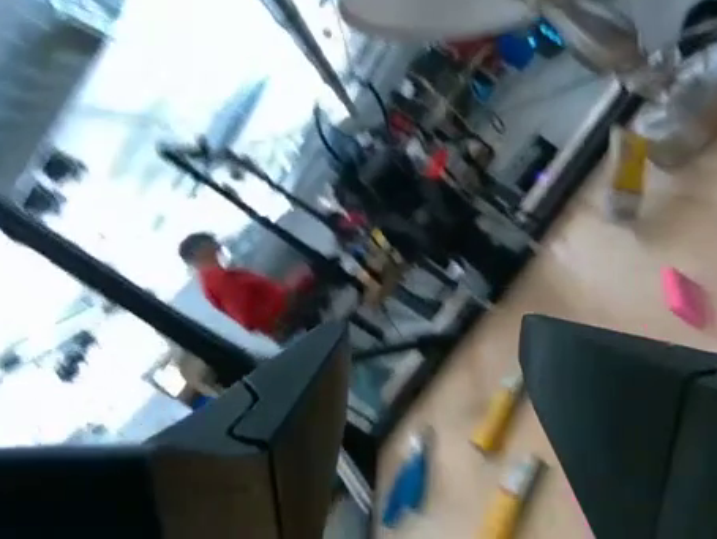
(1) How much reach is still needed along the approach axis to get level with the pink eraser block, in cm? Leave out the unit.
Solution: 24.1
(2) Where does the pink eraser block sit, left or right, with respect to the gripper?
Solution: right
